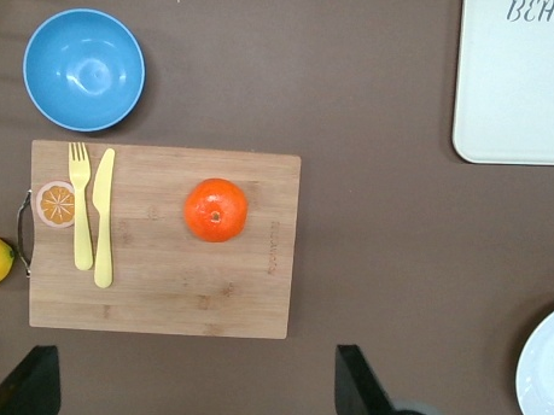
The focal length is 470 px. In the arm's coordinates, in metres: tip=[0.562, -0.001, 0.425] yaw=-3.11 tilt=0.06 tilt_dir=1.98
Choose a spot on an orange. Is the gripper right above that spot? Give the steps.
Orange: pixel (217, 204)
Where the gripper would land: (212, 188)
Error right in the image ≈ 0.005 m
Error up in the image ≈ -0.017 m
Image right, in the arm's axes = (cos(yaw), sin(yaw)) = (cos(-3.11), sin(-3.11)) = (-1.000, -0.032)
Image up, in the arm's axes = (-sin(yaw), cos(yaw)) = (0.032, -1.000)
Move = error right · image right + error up · image up = 0.005 · (-1.000, -0.032) + (-0.017) · (0.032, -1.000) = (-0.006, 0.017) m
New position = tip + move = (0.562, -0.001) + (-0.006, 0.017) = (0.556, 0.016) m
Length of the move = √((-0.006)² + 0.017²) = 0.018 m
Lined up (within 0.02 m)? 0.018 < 0.02, so yes
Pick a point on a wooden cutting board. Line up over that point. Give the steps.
Wooden cutting board: pixel (180, 285)
Where the gripper would land: (212, 188)
Error right in the image ≈ -0.045 m
Error up in the image ≈ -0.131 m
Image right, in the arm's axes = (cos(yaw), sin(yaw)) = (cos(-3.11), sin(-3.11)) = (-1.000, -0.032)
Image up, in the arm's axes = (-sin(yaw), cos(yaw)) = (0.032, -1.000)
Move = error right · image right + error up · image up = -0.045 · (-1.000, -0.032) + (-0.131) · (0.032, -1.000) = (0.041, 0.132) m
New position = tip + move = (0.562, -0.001) + (0.041, 0.132) = (0.603, 0.131) m
Length of the move = √(0.041² + 0.132²) = 0.138 m
Lined up already (within 0.02 m)? 0.138 ≥ 0.02, so no
